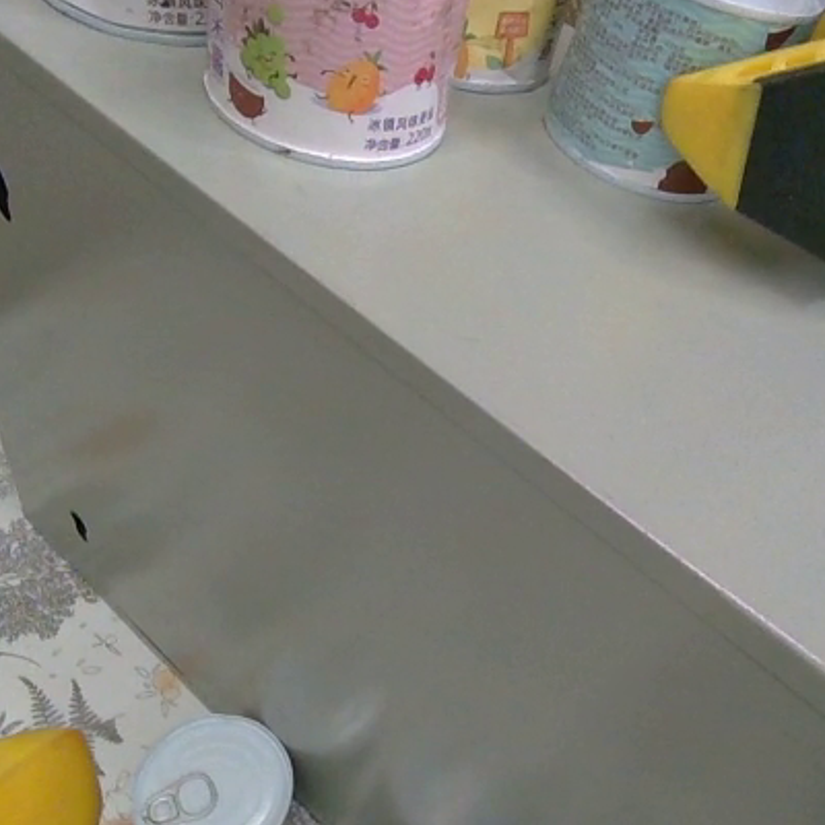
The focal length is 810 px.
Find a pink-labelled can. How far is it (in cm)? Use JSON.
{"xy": [331, 62], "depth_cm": 21.1}
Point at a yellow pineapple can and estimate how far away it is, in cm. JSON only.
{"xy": [518, 7], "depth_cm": 26.3}
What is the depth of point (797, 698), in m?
0.168
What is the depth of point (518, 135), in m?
0.272
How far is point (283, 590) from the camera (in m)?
0.310
